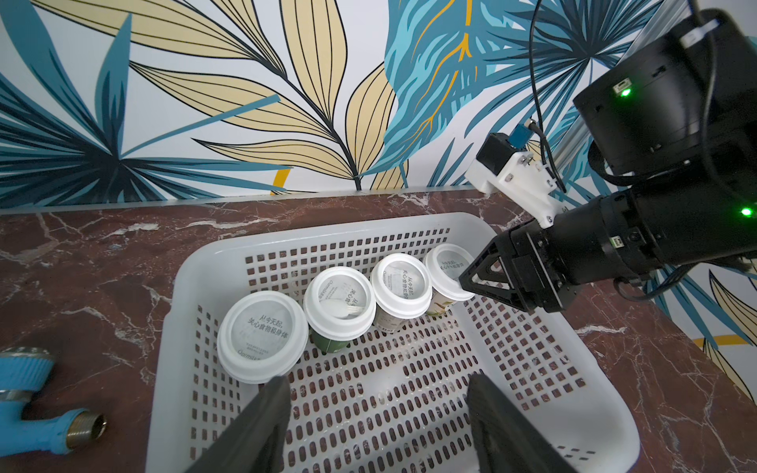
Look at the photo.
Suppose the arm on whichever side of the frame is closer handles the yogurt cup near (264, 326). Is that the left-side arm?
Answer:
Yes
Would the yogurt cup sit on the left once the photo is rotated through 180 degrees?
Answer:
No
